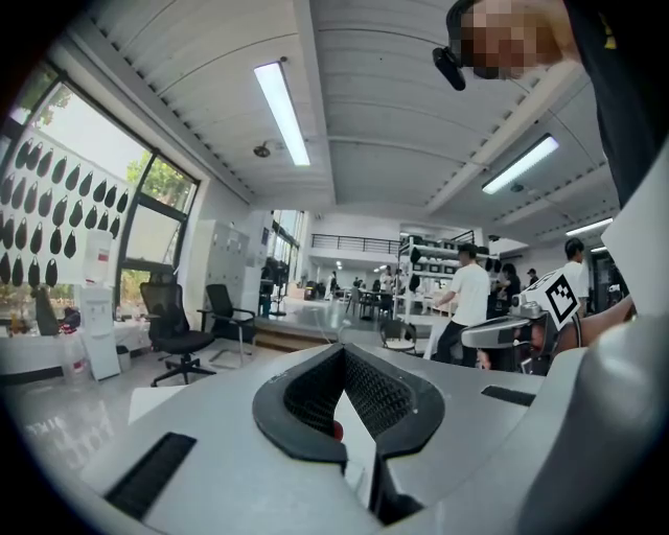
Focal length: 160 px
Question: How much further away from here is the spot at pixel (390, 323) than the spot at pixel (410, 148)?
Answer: About 1.9ft further away.

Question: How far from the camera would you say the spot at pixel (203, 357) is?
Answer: It's 4.8ft away.

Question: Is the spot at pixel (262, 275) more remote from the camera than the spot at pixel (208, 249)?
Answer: yep

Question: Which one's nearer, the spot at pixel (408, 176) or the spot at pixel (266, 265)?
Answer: The nearer one is the spot at pixel (408, 176).

